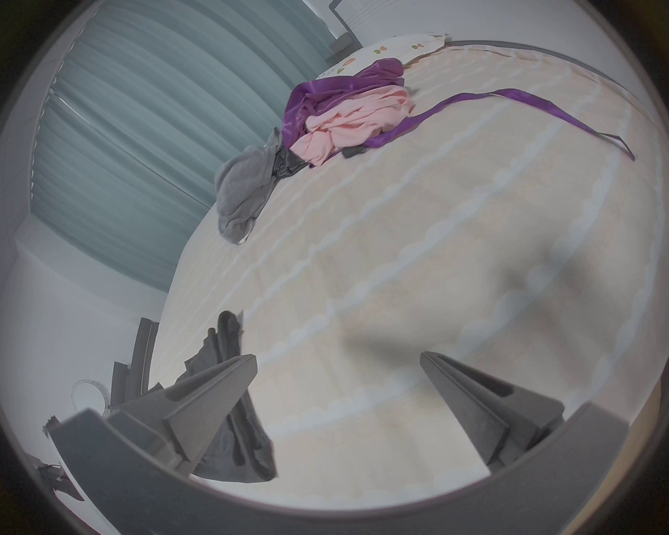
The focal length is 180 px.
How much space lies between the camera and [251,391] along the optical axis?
0.576ft

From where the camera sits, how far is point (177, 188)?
117.3 cm

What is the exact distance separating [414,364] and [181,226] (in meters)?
2.086

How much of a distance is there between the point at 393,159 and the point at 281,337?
0.246 metres

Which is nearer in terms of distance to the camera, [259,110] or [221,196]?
[221,196]

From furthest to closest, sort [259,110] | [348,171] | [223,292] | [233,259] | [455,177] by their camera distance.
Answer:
[259,110] > [233,259] > [223,292] > [348,171] > [455,177]

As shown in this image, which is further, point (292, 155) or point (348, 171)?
point (292, 155)

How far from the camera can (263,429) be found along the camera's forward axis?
143 mm

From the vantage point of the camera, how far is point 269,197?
0.389m

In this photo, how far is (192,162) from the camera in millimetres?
1087

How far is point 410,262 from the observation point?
13.6 cm

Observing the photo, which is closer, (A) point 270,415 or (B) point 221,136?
(A) point 270,415

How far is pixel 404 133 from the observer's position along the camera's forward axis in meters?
0.205

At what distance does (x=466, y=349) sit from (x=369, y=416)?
0.079 m

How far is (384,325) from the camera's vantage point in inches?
5.02

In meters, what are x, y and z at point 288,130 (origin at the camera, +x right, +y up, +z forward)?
(-0.089, 0.266, 0.294)

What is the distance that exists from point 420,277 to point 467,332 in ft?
0.168

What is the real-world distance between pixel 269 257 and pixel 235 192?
0.205 meters

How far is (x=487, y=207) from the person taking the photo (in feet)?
0.369

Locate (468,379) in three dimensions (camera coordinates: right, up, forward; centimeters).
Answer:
(5.3, -4.4, 5.4)

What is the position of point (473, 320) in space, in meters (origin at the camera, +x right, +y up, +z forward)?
(0.087, -0.033, 0.094)

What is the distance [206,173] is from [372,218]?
1657 millimetres

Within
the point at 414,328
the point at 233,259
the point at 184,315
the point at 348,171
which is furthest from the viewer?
the point at 184,315
